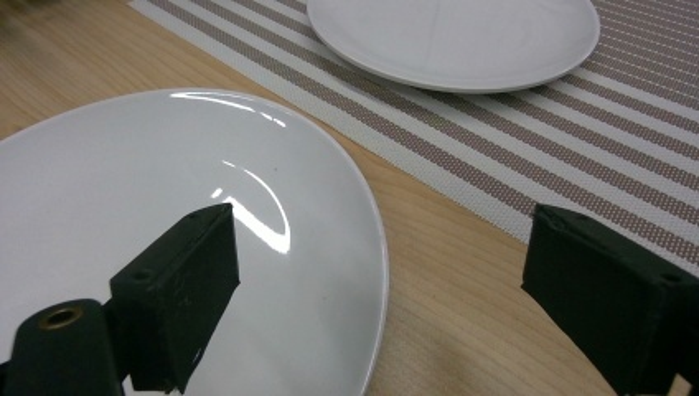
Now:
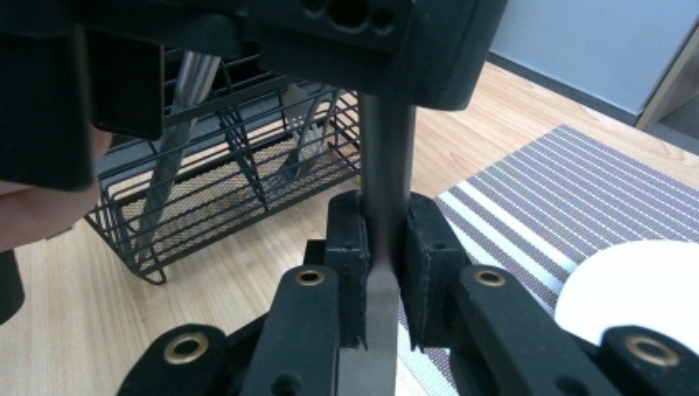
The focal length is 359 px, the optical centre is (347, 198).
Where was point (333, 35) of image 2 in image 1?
moved
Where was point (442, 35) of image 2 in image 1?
moved
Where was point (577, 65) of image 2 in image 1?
out of view
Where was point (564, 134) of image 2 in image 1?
out of view
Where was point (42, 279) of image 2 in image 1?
out of view
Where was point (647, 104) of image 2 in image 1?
out of view
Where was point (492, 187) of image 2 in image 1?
out of view
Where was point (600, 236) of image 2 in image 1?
out of view
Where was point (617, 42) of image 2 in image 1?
out of view
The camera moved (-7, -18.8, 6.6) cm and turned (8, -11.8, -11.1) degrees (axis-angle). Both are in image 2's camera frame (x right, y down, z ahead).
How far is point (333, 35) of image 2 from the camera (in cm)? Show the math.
Same point in image 1: it moved, so can't triangulate
Estimated depth ≈ 5.8 cm
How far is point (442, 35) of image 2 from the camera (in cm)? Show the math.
Same point in image 1: it moved, so can't triangulate
Estimated depth ≈ 5.9 cm
